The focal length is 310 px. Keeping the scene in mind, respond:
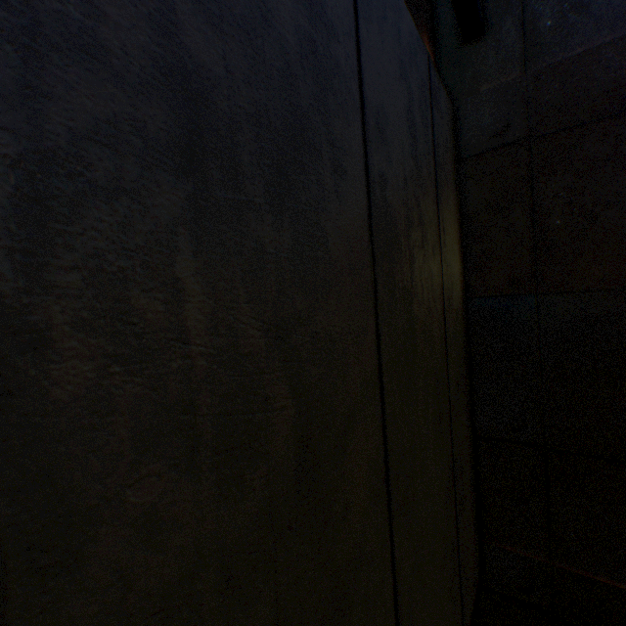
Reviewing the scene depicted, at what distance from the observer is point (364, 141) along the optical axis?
1.01 meters

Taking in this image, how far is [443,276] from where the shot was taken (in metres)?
1.82

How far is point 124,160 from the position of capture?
0.41m

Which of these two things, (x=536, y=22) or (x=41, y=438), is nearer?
(x=41, y=438)

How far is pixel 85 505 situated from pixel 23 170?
1.21ft

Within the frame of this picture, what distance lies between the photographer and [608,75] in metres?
1.80

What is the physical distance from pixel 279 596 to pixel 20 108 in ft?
2.77

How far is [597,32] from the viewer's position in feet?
5.97

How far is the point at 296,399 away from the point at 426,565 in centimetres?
125

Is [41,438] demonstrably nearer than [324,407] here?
Yes

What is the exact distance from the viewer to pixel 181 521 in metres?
0.45

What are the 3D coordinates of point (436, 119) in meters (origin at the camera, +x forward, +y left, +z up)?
(1.84, -0.73, 1.13)

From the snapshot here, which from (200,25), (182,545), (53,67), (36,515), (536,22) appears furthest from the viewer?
(536,22)

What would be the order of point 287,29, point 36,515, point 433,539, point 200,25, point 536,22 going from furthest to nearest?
1. point 536,22
2. point 433,539
3. point 287,29
4. point 200,25
5. point 36,515

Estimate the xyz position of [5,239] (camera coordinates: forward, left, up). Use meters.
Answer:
(0.31, 0.30, 0.07)

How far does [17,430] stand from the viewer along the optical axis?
0.31 meters

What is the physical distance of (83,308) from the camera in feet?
1.19

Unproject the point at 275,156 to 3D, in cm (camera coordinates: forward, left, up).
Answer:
(65, 8, 32)

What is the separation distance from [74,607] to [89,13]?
0.69m

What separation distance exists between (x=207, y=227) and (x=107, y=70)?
219 millimetres

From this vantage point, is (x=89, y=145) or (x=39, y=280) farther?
(x=89, y=145)

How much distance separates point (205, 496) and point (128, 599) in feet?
0.44

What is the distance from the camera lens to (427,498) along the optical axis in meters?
1.40
